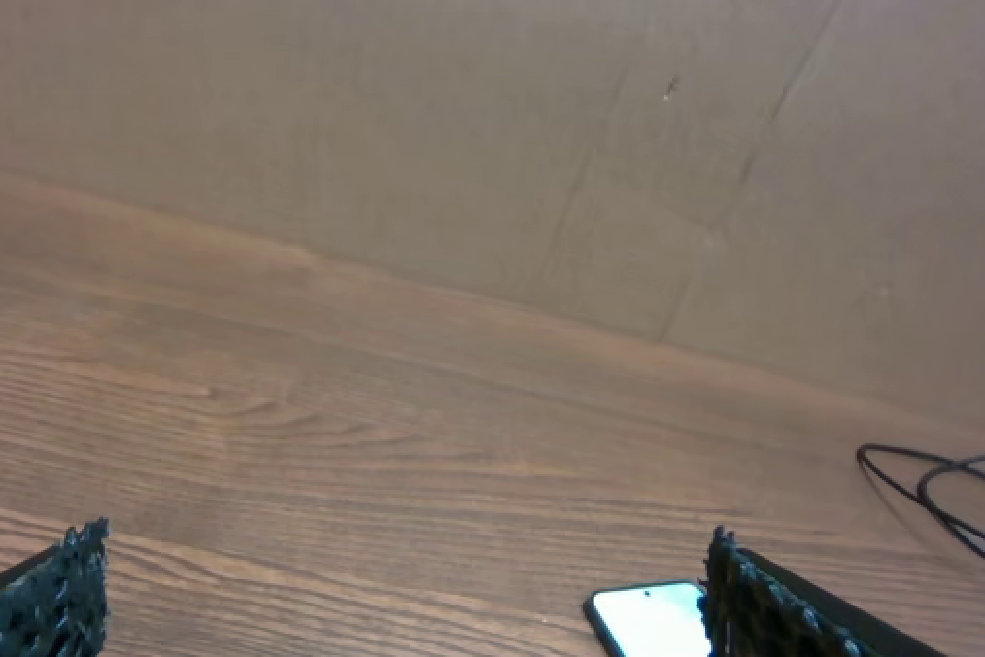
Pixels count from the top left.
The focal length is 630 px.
Calculate the end-effector-frame translation, excluding approach, that aligns the gripper with the phone. (in millimeters) A rough figure will do. Positive means right and down. 119, 189
Tell me whether the jaws would still fall short of the phone once pushed 310 millimetres along their axis. no
